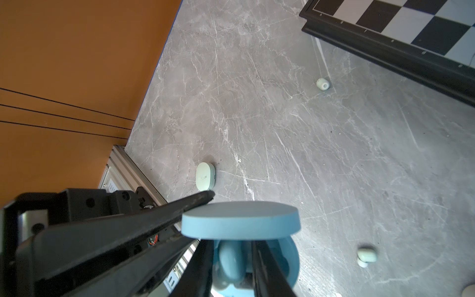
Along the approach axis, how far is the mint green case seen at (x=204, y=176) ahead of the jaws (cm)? The mint green case seen at (x=204, y=176): 23.0 centimetres.
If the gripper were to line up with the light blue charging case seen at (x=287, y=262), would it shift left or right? Right for the light blue charging case seen at (x=287, y=262).
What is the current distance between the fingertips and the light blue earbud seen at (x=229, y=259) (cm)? Around 1.2 centimetres to the light blue earbud seen at (x=229, y=259).
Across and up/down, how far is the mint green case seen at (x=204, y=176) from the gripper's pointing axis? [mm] To center the mint green case seen at (x=204, y=176) on the tool axis, the gripper moves 55 millimetres to the left and 132 millimetres down.
